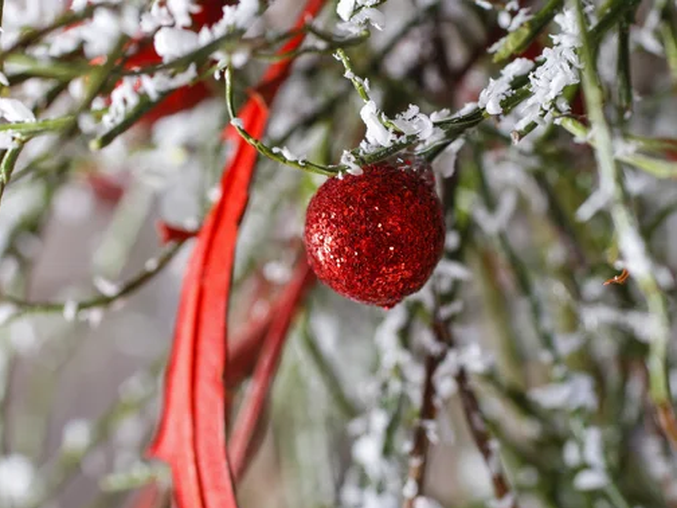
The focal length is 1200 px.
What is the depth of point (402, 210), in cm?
20.8
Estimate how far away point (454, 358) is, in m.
0.26
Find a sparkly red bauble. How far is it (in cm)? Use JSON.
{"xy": [375, 233], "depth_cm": 20.7}
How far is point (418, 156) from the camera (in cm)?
21.7
